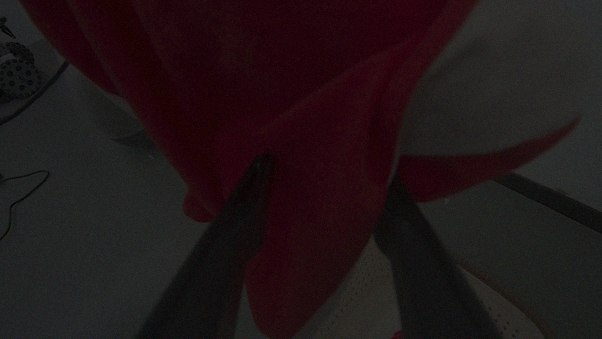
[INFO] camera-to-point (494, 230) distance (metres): 0.638
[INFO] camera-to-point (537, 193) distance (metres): 0.594
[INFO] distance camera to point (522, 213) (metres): 0.648
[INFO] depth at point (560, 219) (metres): 0.578
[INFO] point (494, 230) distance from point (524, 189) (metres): 0.098
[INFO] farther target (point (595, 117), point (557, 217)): point (557, 217)
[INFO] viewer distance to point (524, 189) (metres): 0.617
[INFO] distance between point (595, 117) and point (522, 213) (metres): 0.266
